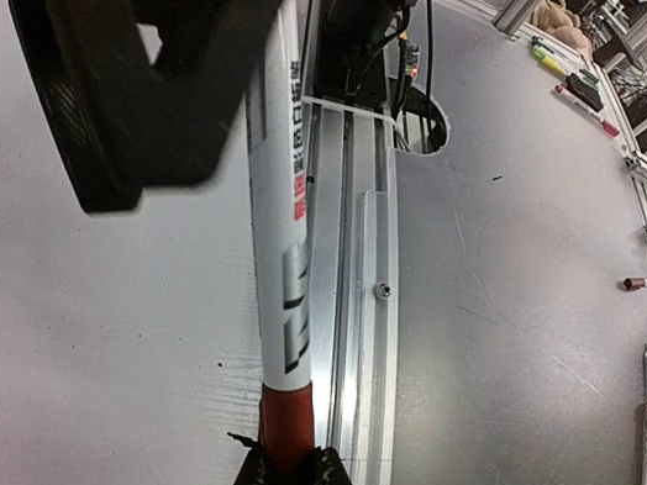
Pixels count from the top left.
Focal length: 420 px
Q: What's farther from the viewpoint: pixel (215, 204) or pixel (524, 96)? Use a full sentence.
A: Between pixel (215, 204) and pixel (524, 96), the more distant from the lens is pixel (524, 96).
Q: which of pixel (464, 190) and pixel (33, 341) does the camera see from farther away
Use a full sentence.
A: Checking pixel (464, 190) against pixel (33, 341), the farther from the camera turns out to be pixel (464, 190).
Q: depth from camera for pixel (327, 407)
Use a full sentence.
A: Relative to the camera, pixel (327, 407) sits at a depth of 26.6 centimetres.
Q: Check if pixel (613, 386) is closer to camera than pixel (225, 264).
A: nope
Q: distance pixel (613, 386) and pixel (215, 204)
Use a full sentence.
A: The actual distance between pixel (613, 386) and pixel (215, 204) is close to 43.4 centimetres.
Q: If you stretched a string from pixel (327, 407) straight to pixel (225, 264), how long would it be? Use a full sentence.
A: distance from pixel (327, 407) to pixel (225, 264) is roughly 12.3 centimetres
